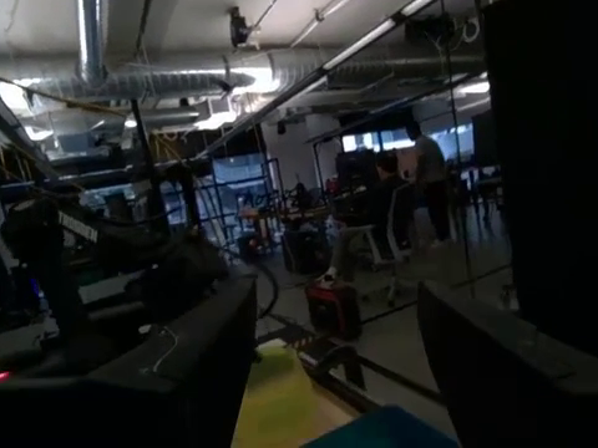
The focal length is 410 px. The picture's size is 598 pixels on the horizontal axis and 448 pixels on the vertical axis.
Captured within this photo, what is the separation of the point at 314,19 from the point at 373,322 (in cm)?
310.0

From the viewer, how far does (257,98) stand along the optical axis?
5301 mm

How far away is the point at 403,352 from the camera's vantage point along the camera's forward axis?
259.7 cm

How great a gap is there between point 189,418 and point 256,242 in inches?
210.14

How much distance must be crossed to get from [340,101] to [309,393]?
17.786ft

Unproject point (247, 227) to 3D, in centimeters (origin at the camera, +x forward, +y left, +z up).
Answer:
(539.5, 68.1, -4.1)

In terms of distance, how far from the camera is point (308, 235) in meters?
4.856

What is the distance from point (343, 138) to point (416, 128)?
1.000 metres

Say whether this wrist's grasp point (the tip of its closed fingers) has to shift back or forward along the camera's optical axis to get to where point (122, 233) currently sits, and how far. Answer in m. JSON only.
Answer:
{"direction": "forward", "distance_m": 0.464}

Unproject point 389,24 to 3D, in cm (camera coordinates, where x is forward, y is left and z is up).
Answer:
(319.6, -71.9, 158.7)

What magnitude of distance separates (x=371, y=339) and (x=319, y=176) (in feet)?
10.039

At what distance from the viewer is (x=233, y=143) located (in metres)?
5.592

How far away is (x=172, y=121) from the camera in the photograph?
5.307m

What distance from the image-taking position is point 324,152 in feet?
18.322

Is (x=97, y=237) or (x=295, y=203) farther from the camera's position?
(x=295, y=203)

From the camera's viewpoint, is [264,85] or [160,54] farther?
[264,85]

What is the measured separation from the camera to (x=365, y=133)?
18.234 feet

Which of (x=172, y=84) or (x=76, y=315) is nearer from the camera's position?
(x=76, y=315)

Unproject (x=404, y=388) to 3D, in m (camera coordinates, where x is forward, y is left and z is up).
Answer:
(2.229, -0.586, -0.915)

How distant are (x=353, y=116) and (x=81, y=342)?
17.597ft

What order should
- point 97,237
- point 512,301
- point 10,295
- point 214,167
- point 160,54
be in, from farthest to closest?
1. point 214,167
2. point 160,54
3. point 10,295
4. point 512,301
5. point 97,237

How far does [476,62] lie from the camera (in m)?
5.026

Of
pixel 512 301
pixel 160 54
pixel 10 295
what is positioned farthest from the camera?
pixel 160 54

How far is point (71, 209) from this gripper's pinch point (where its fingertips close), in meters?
0.632

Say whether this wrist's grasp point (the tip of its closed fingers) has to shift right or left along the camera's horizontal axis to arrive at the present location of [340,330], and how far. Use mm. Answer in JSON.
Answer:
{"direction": "right", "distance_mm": 295}

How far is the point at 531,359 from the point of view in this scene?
0.064m

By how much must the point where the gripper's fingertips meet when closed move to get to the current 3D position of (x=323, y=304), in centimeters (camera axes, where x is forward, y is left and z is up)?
(297.9, -17.7, -59.3)
